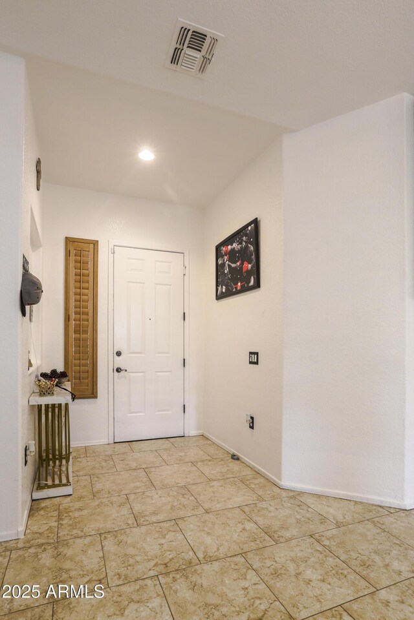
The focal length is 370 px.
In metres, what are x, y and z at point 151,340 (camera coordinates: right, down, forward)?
(-0.64, 0.34, 4.22)

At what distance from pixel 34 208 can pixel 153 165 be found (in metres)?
1.17

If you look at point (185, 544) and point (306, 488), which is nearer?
point (185, 544)

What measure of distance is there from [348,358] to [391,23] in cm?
199

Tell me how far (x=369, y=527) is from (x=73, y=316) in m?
3.15

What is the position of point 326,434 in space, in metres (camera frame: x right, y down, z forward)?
(0.88, 0.92, 2.72)

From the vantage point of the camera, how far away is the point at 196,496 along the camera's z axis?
2.68m

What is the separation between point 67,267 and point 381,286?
300 cm

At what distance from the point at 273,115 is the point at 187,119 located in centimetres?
63

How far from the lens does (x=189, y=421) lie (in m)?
4.36

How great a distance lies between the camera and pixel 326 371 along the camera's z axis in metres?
2.73

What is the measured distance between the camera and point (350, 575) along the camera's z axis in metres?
1.79

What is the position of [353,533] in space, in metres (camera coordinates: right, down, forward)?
(0.86, 1.31, 2.16)

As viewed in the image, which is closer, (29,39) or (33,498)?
(29,39)

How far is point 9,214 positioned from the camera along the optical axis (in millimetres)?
2133

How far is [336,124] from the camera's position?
2748 mm

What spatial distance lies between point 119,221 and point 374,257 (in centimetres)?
273

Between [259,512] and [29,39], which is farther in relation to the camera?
[259,512]

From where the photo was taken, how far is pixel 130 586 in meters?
1.70

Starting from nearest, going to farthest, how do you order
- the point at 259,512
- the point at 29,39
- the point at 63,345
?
the point at 29,39 → the point at 259,512 → the point at 63,345

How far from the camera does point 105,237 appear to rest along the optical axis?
4070 mm

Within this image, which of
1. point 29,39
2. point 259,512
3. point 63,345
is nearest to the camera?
point 29,39

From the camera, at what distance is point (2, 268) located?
2.11 meters
